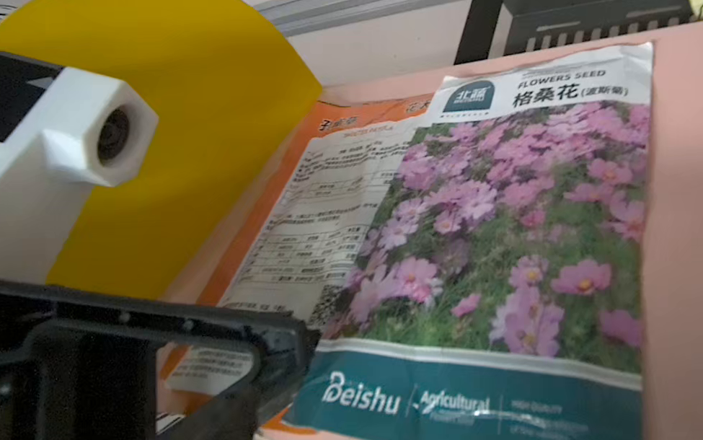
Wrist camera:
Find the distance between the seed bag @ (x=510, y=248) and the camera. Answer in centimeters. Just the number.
16
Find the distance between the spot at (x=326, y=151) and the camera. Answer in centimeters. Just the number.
29
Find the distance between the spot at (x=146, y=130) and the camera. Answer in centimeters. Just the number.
21
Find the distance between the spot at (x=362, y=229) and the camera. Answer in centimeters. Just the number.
22
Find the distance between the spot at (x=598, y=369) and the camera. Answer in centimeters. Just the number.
13
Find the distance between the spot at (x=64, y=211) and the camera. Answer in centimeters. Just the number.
21
